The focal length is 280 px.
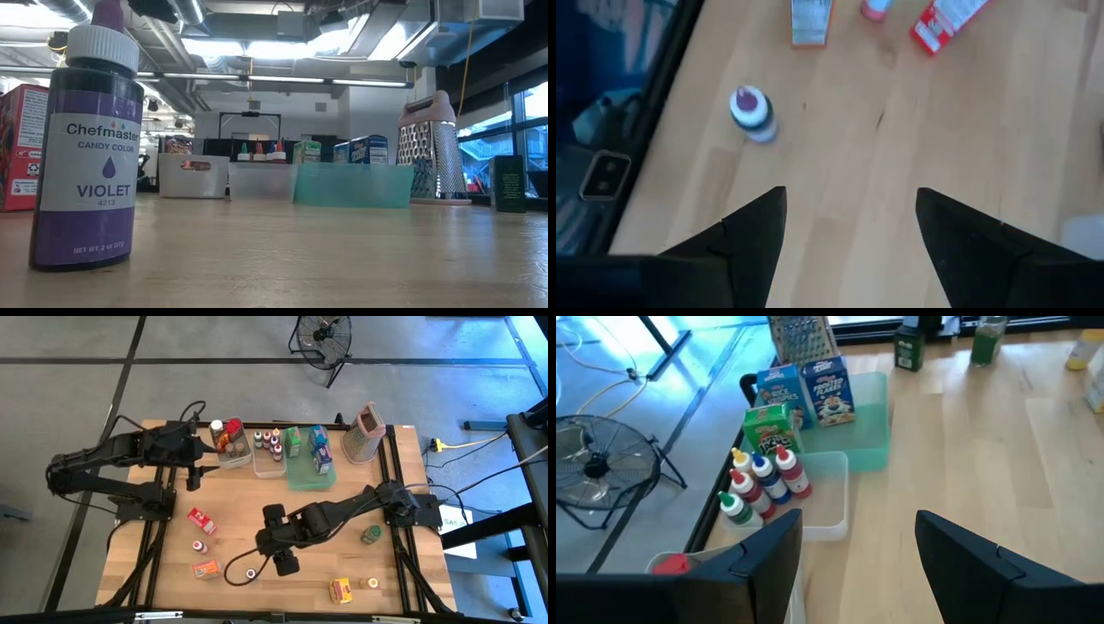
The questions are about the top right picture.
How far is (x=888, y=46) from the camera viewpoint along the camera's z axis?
1.105 ft

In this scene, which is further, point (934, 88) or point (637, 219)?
point (934, 88)

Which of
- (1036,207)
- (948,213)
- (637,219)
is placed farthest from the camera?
(1036,207)

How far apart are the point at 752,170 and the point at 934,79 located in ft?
0.786

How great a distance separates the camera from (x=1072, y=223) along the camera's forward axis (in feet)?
1.043

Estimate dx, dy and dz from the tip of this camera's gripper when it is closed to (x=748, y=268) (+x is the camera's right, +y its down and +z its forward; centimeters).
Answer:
(-3.0, 1.0, -4.0)

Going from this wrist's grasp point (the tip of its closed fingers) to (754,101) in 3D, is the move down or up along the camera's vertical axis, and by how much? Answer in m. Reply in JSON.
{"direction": "up", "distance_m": 0.058}

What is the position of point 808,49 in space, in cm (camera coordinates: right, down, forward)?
(-2.4, -12.2, 32.6)

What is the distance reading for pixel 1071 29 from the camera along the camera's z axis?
14.48 inches

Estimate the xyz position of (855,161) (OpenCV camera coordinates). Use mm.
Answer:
(31, 10, 314)

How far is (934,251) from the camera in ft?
0.304

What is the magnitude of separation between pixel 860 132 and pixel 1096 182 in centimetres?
30.3

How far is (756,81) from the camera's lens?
12.38 inches

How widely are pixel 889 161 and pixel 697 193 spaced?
0.211 metres

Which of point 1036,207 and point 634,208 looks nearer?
point 634,208

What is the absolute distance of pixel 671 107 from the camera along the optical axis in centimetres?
30.1

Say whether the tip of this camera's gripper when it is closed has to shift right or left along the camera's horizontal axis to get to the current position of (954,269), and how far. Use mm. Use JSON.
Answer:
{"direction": "right", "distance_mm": 26}

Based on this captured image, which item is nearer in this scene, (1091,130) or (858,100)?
(858,100)

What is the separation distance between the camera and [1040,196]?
33.2 centimetres

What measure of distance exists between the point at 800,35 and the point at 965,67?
0.678 feet

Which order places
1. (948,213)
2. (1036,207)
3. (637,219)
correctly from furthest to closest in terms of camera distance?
(1036,207) > (637,219) > (948,213)

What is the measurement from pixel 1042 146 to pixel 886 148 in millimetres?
200

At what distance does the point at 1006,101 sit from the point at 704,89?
36.1cm

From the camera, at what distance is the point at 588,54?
0.968ft

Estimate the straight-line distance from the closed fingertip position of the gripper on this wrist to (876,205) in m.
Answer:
0.209

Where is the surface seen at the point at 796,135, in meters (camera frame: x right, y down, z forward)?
(-0.036, -0.019, 0.311)

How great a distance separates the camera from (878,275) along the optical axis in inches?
11.80
